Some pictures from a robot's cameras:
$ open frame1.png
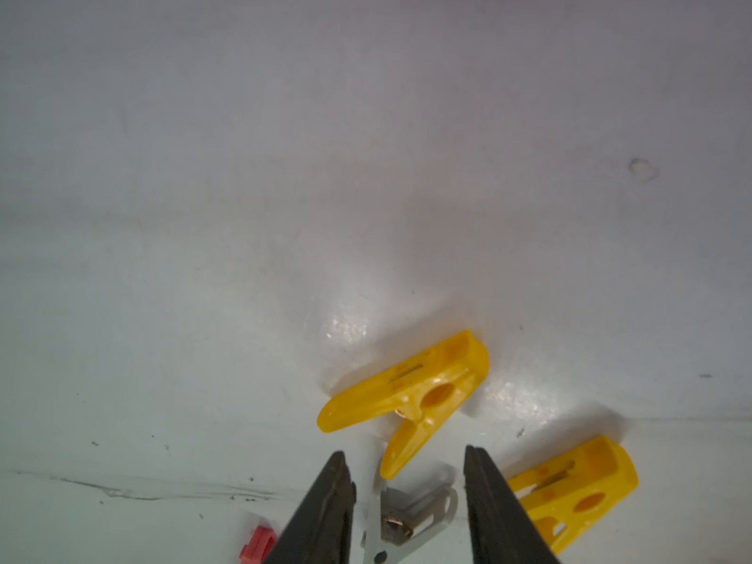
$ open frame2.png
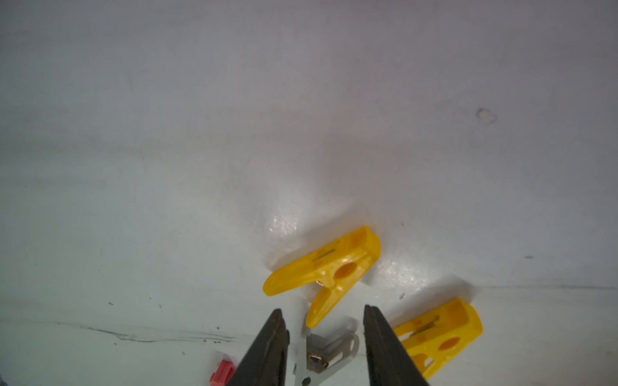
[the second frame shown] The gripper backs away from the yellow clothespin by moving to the left.
